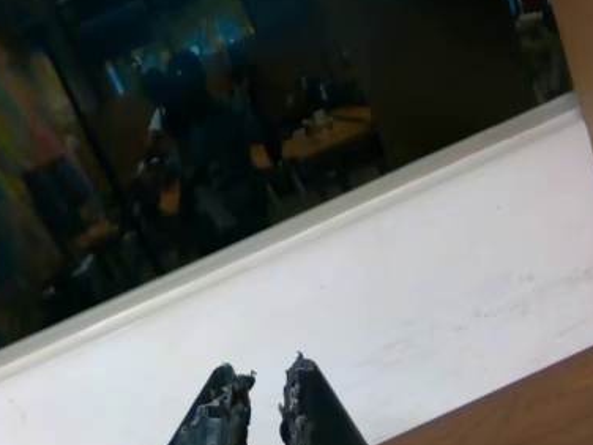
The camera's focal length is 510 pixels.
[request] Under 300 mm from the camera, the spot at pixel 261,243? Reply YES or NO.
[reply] NO.
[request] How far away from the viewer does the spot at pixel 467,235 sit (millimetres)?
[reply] 734 mm.
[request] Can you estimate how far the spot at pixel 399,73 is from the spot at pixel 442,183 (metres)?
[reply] 0.208 m.
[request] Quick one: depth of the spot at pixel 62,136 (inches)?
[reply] 29.1 in.
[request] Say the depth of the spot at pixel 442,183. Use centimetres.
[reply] 70.6 cm.
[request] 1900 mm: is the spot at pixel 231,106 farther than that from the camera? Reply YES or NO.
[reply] NO.
